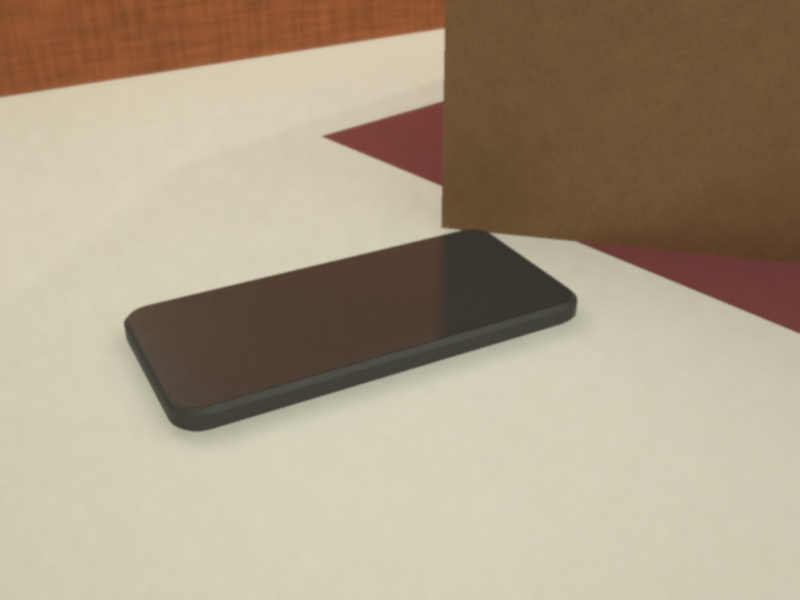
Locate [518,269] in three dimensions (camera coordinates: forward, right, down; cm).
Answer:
(34.4, 4.3, -1.1)

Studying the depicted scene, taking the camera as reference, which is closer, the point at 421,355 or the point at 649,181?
the point at 421,355

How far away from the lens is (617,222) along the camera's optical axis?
375mm

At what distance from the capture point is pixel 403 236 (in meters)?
0.39

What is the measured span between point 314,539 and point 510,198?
0.620ft

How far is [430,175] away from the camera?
44.6 centimetres

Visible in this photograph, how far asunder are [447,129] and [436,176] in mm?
71

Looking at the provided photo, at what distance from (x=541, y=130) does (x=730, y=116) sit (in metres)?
0.07

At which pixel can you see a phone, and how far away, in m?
(338,325), 0.311 m

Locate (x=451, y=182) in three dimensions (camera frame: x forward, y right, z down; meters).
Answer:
(0.384, 0.021, -0.048)

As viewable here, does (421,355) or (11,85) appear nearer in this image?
(421,355)

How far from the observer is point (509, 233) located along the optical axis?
15.31 inches

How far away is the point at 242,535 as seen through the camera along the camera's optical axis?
237 mm

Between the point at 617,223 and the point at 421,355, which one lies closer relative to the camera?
the point at 421,355

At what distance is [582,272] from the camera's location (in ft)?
1.18

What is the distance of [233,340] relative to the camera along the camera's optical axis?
30.3 cm

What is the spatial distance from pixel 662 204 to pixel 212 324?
17.9 centimetres

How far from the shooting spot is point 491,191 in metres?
0.38
